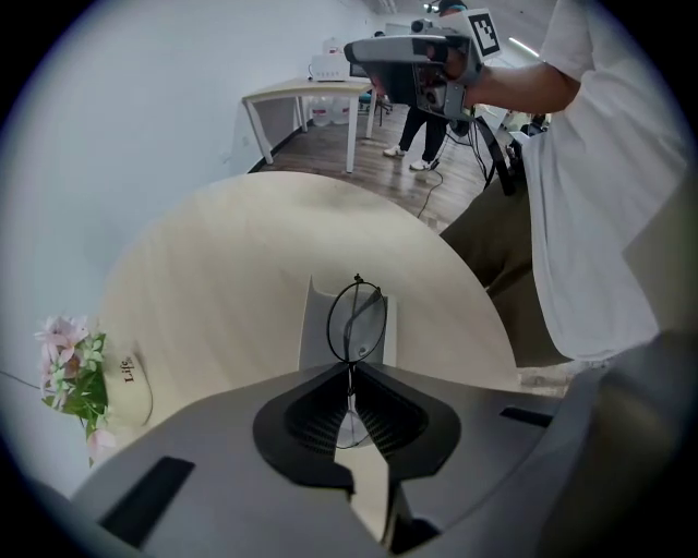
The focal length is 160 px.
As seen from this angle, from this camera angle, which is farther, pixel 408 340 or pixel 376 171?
pixel 376 171

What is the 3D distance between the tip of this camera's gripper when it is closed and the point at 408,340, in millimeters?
102

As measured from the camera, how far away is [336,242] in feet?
0.768

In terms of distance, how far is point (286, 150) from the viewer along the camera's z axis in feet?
5.236

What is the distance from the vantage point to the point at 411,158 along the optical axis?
61.85 inches

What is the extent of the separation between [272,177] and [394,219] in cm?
26.6

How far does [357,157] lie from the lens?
153.0 cm

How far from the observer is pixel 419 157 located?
62.81 inches

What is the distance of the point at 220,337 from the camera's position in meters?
0.176

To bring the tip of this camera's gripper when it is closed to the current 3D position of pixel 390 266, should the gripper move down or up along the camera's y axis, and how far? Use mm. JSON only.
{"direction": "up", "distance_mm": 72}

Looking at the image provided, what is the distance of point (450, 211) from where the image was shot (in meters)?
1.269

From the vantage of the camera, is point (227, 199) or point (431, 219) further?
point (431, 219)

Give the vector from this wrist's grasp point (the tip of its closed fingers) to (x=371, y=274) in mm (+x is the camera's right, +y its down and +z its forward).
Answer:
(21, -62, 108)

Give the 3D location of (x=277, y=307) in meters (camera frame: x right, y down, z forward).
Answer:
(-0.090, 0.035, 0.195)

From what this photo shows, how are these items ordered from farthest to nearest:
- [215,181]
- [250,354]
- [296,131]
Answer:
1. [296,131]
2. [215,181]
3. [250,354]

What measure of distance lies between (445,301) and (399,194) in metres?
1.393

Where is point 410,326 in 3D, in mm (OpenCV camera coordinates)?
(76, 58, 193)

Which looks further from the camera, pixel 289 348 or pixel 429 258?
pixel 429 258

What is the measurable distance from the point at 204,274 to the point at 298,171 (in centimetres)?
165.0

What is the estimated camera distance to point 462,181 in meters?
1.474

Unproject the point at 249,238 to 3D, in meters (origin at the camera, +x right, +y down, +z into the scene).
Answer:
(-0.159, -0.067, 0.234)

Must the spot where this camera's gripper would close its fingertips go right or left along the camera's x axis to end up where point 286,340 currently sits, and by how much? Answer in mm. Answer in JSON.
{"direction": "left", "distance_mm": 82}

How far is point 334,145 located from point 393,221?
6.792 ft

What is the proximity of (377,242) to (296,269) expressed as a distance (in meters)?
0.123

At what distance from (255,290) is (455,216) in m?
1.599

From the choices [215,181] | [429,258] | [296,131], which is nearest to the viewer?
[429,258]

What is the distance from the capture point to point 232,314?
18.9cm
